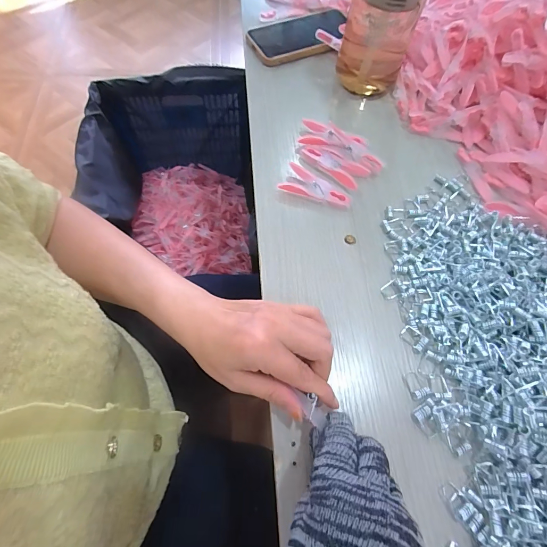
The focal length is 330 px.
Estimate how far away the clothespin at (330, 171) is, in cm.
37.9
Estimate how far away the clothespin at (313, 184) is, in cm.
36.4
